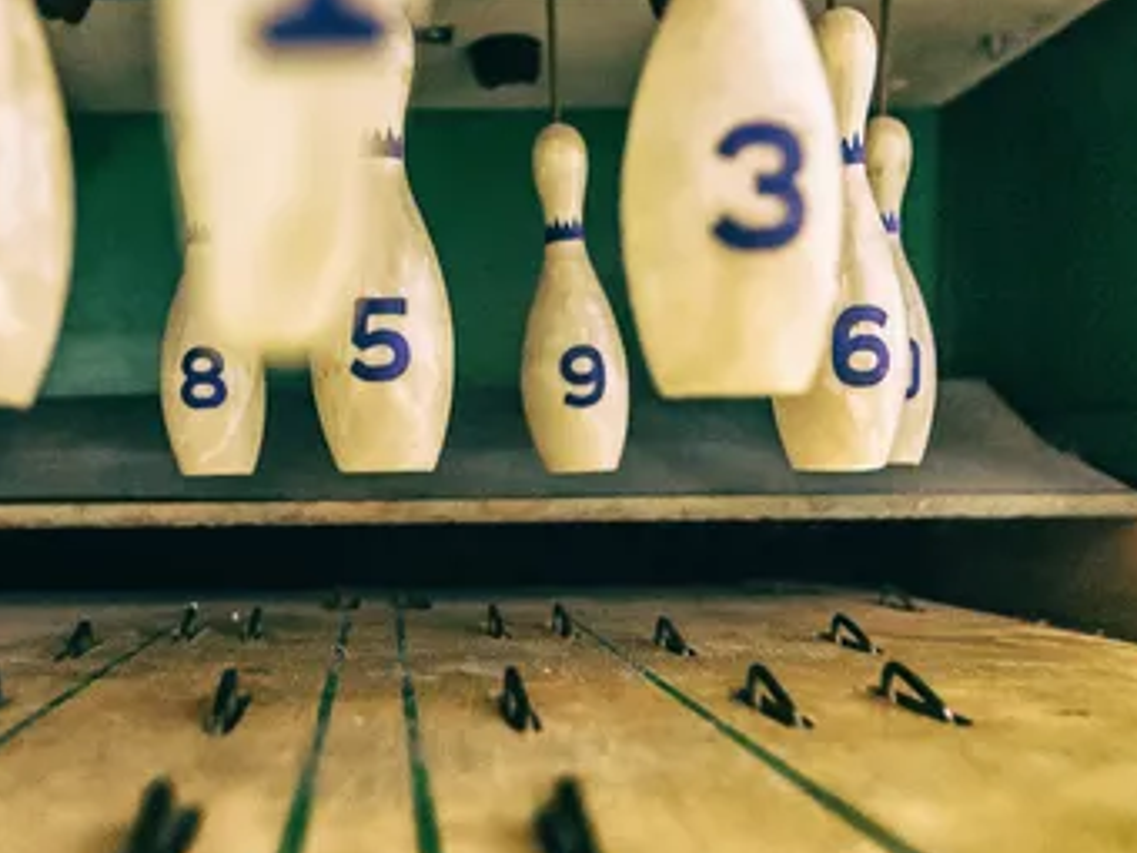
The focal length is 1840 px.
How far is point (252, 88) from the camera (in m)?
0.356
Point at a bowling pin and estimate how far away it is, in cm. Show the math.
Position in the image: (861, 296)
Endpoints: (851, 469), (857, 15)
Size in pixels = sqrt((857 - 851)^2 + (469 - 15)^2) = 454 px
Actual size: about 14.6 cm
Depth = focal length * actual size / size in pixels = 1840 * 14.6 / 454 = 59.2 cm
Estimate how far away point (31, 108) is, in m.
0.446
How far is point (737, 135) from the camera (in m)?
0.474
